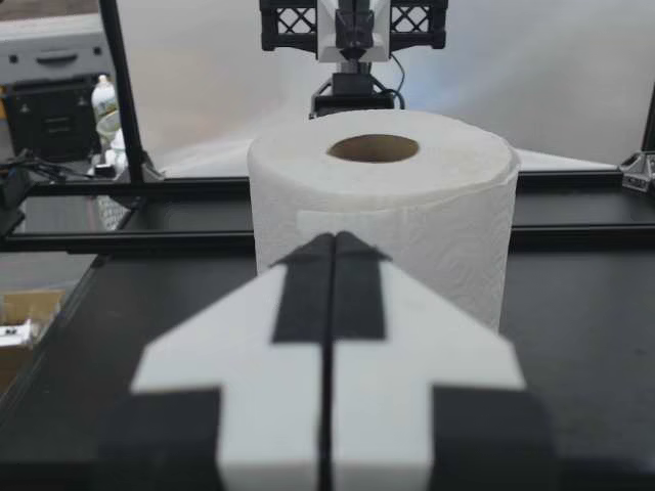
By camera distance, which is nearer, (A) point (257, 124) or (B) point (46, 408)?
(B) point (46, 408)

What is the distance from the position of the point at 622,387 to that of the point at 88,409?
45.6 centimetres

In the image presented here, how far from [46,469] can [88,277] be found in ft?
0.98

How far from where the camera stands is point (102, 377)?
582 millimetres

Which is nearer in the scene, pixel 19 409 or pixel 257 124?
pixel 19 409

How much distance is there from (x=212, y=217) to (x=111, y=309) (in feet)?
0.81

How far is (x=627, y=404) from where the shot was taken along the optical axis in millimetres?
545

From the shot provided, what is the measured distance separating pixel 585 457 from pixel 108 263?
21.80 inches

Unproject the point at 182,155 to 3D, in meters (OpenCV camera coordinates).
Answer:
(-0.226, -0.158, 1.038)

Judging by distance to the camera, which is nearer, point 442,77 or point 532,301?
point 532,301

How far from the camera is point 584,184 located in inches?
37.46

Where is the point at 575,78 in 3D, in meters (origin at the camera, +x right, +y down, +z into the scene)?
(0.392, -0.277, 1.018)

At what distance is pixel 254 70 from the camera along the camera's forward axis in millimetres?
979

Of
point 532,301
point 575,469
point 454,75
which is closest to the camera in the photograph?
point 575,469

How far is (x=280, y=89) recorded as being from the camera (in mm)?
997

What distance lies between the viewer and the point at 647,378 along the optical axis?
22.47 inches

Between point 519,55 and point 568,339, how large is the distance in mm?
539

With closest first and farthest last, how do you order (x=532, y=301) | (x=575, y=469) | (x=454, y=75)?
(x=575, y=469), (x=532, y=301), (x=454, y=75)

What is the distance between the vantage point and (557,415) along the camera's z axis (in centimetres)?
53.7

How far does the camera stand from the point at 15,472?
485 millimetres

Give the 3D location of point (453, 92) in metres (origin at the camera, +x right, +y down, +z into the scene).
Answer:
(0.203, -0.256, 1.024)

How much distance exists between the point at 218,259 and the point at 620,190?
1.909ft

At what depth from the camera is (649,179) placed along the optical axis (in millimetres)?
922
